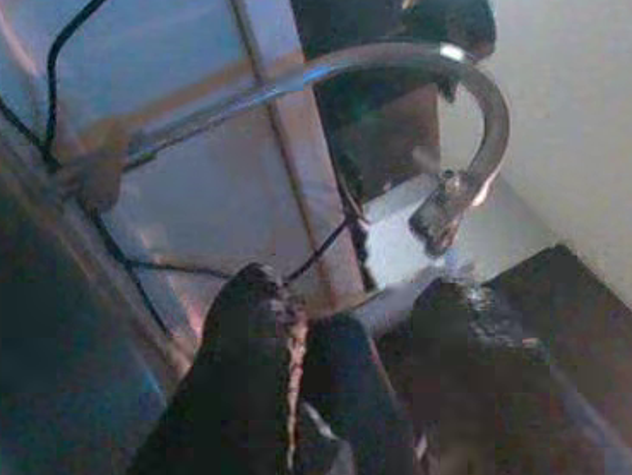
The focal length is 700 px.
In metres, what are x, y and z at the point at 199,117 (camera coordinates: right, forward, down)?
(-0.087, 0.517, -0.089)

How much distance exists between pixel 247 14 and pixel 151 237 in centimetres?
25.2

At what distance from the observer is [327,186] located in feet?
2.354

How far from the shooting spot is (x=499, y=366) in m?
0.074

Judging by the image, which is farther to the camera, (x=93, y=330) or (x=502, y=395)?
(x=93, y=330)

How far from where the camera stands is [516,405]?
0.226 feet

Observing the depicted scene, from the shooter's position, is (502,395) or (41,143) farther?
(41,143)

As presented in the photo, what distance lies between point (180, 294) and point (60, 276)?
0.727 feet

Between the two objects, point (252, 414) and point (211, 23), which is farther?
point (211, 23)

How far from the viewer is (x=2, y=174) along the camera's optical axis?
462 mm

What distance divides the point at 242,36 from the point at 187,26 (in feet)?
0.146

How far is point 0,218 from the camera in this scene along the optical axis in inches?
18.74

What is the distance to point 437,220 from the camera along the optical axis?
1.354ft

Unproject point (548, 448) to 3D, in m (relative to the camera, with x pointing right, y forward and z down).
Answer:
(0.022, 0.064, 0.020)

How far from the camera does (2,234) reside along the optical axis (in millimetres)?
484

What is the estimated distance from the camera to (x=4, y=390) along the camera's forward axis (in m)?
0.557

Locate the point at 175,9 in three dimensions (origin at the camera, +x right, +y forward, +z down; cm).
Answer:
(-10.5, 51.9, -17.1)

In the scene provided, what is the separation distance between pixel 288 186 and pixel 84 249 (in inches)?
8.71

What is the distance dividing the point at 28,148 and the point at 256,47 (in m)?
0.194

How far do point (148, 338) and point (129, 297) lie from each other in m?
0.044

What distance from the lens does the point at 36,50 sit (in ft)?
1.657
